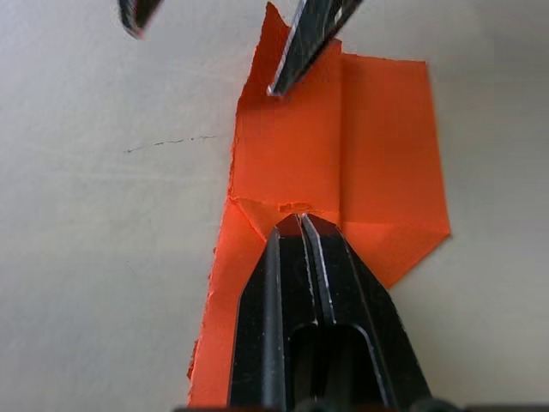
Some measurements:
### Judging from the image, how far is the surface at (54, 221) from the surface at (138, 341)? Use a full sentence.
The distance separating the surface at (54, 221) and the surface at (138, 341) is roughly 5.0 centimetres.

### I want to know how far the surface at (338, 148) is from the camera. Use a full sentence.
The surface at (338, 148) has a depth from the camera of 11.3 centimetres.

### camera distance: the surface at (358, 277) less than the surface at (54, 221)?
yes

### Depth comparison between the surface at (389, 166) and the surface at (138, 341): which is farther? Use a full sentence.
As for the surface at (389, 166) and the surface at (138, 341), the farther away is the surface at (389, 166).

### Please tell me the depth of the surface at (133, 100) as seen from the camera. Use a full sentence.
Relative to the camera, the surface at (133, 100) sits at a depth of 13.2 centimetres.

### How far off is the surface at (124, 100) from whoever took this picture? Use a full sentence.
From the viewpoint of this photo, the surface at (124, 100) is 13.2 centimetres away.

